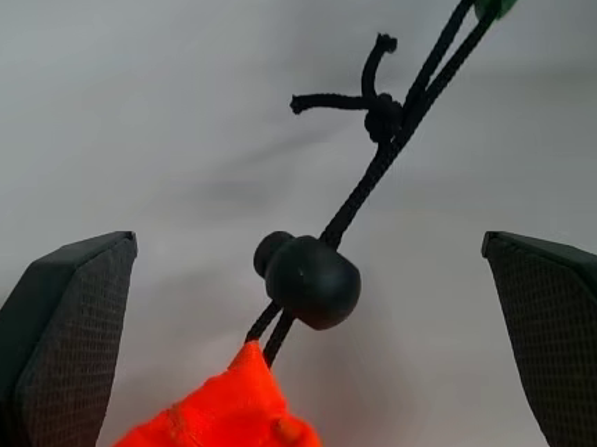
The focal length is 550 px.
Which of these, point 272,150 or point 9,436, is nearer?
point 9,436

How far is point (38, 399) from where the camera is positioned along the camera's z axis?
60mm

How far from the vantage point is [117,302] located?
0.092 m

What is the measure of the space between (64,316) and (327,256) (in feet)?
0.173

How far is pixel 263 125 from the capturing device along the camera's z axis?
166 millimetres

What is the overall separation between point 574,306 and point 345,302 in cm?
4.1

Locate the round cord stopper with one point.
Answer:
[308, 278]

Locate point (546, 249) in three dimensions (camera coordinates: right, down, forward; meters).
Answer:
(0.039, 0.004, 0.088)

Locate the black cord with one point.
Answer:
(412, 112)

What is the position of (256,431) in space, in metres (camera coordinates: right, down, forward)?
(-0.008, 0.038, 0.100)

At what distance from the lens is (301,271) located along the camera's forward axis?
104 millimetres

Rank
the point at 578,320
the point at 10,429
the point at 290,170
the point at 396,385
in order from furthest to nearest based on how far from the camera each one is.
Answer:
1. the point at 290,170
2. the point at 396,385
3. the point at 578,320
4. the point at 10,429

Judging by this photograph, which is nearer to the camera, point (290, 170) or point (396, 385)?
point (396, 385)

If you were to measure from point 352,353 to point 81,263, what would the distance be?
6.3 centimetres

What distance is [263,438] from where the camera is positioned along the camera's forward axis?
0.325ft

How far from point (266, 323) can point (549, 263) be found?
5.4cm

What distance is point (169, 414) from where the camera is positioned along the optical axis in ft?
0.333

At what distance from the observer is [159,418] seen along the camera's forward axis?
10.2 cm

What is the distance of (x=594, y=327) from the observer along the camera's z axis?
73 millimetres
